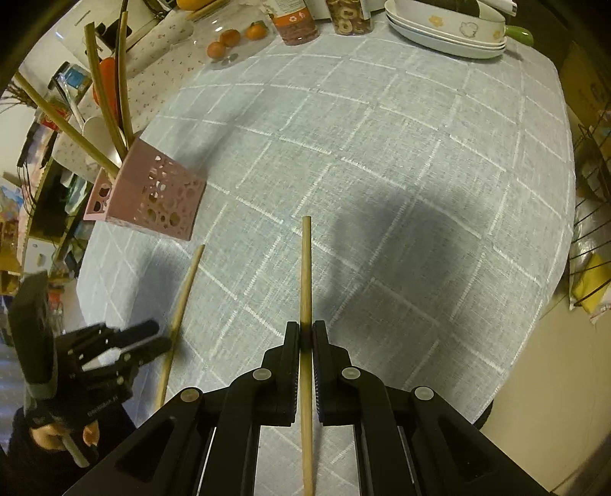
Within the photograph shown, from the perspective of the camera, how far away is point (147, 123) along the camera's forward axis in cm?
44.9

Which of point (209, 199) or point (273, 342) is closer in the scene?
point (273, 342)

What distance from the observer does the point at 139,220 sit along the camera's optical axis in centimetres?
15.6

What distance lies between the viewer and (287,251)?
0.593 ft

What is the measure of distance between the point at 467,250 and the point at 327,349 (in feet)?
0.409

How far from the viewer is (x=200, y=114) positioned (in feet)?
0.835

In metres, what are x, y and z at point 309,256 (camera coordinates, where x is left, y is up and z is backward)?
(-0.001, 0.007, -0.138)

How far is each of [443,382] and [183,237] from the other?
0.256 metres

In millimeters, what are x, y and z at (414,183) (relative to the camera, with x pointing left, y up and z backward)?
(-82, 65, -158)

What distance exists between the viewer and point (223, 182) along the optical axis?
21.4 cm

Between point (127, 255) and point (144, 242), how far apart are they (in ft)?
0.153

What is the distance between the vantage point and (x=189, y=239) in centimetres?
21.7

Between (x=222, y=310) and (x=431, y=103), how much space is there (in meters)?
0.273

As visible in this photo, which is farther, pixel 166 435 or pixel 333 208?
pixel 333 208

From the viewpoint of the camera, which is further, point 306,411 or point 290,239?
point 290,239

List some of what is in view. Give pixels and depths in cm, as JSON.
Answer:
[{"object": "basket", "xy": [152, 198], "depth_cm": 16.4}]

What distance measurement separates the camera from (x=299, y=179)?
18.8cm

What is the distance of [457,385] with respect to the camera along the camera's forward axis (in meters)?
0.127
